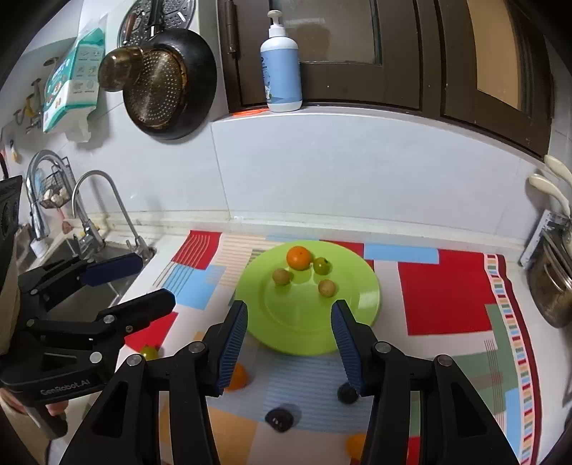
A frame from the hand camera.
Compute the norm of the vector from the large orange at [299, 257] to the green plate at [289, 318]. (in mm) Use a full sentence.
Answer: The vector from the large orange at [299, 257] to the green plate at [289, 318] has a length of 101 mm.
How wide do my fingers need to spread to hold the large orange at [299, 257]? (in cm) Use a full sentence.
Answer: The true width of the large orange at [299, 257] is 4.1 cm.
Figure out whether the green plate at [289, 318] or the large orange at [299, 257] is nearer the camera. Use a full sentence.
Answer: In the depth comparison of the large orange at [299, 257] and the green plate at [289, 318], the closer one is the green plate.
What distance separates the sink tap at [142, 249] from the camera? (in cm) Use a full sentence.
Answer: Seen from the camera, the sink tap at [142, 249] lies at a depth of 43.6 cm.
